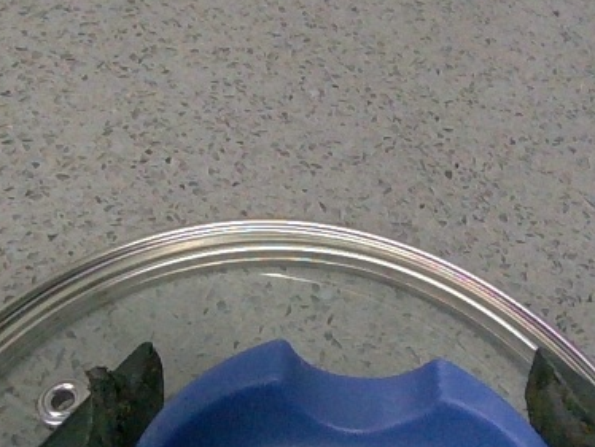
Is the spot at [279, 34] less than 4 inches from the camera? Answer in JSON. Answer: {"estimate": false}
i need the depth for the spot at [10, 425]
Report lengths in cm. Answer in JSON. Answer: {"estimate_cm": 12.6}
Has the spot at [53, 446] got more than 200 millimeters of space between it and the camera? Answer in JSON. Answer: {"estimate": false}
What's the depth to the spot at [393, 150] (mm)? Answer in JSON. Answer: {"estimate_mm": 198}
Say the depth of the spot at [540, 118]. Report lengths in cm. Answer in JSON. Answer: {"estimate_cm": 22.3}
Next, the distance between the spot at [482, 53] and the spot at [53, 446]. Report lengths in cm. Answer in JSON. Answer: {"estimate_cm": 21.4}
